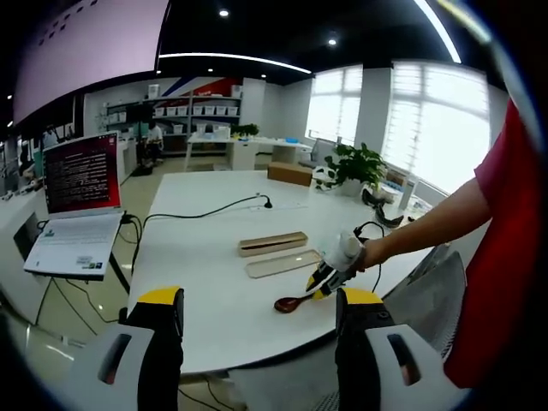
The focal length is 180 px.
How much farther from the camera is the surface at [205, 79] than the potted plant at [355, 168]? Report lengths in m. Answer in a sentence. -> It's 3.73 m deeper.
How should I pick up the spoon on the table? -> Grip it gently by its handle and lift it straight up.
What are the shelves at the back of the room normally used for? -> Storing things
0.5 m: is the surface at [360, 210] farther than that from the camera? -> Yes
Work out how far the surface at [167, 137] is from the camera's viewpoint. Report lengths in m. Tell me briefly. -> Around 4.97 m.
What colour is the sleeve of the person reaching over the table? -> Red
